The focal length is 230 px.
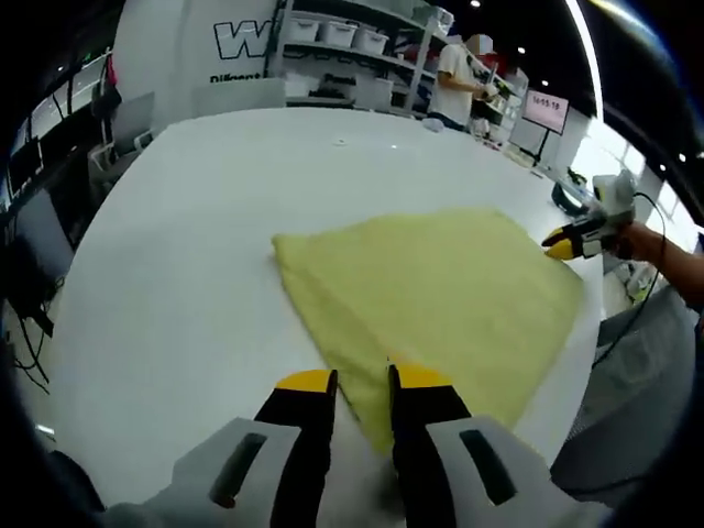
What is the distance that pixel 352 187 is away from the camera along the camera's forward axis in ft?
0.988

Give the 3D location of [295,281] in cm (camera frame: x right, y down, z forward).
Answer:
(-4.5, 1.3, 16.6)

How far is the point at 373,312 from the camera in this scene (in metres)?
0.158

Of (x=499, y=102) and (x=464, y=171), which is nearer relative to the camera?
(x=464, y=171)

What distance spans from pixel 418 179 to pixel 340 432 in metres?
0.376

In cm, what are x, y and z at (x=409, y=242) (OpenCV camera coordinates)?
(5.2, -2.1, 22.8)

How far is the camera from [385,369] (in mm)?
126

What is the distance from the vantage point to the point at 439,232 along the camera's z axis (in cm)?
25.4

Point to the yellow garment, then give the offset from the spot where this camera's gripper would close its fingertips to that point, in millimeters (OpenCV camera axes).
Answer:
(440, 297), offset (70, -23, 56)

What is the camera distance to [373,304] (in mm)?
164

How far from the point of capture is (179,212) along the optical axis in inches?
8.08

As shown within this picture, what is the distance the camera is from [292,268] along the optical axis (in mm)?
172

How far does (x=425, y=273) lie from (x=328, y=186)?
0.564ft

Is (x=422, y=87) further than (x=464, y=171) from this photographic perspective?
Yes

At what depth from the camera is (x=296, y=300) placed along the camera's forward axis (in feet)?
0.513

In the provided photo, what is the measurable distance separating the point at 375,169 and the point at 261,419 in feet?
1.223

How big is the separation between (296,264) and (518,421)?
8.32 inches

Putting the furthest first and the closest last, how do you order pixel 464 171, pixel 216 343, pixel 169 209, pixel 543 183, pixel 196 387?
pixel 543 183 > pixel 464 171 > pixel 169 209 > pixel 216 343 > pixel 196 387
